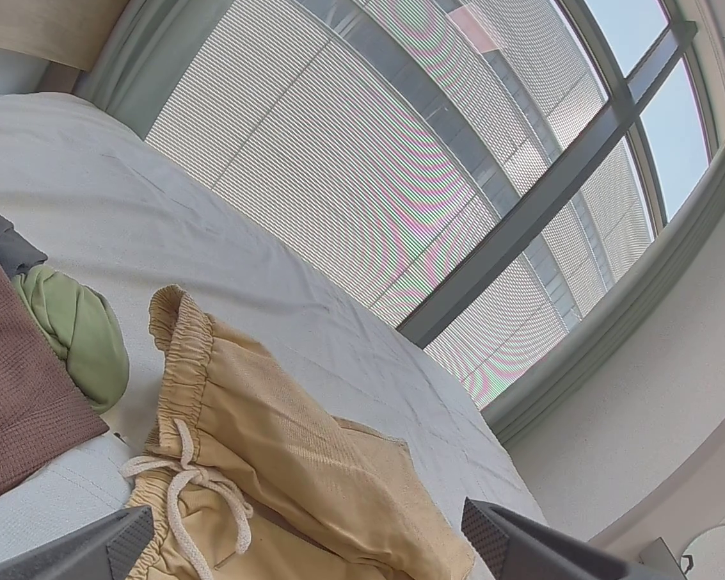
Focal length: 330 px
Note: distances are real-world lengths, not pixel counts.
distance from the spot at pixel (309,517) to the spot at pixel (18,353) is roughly 22.6 cm
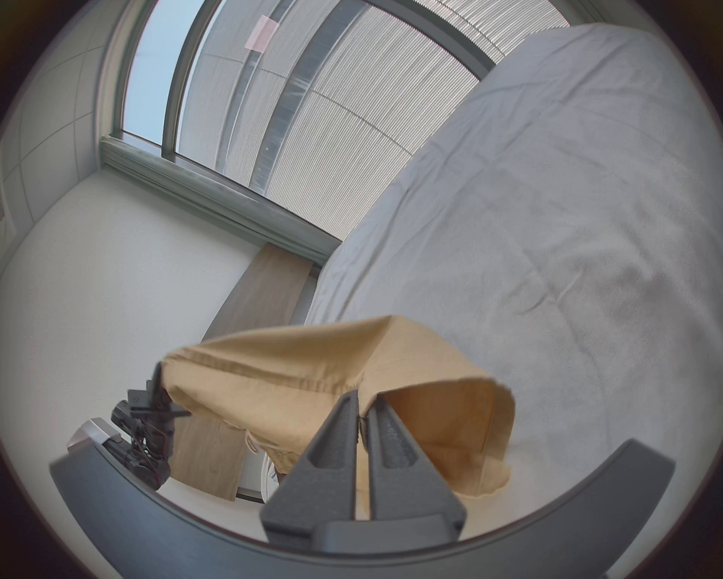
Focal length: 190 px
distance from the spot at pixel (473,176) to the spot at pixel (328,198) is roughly 103.9 cm
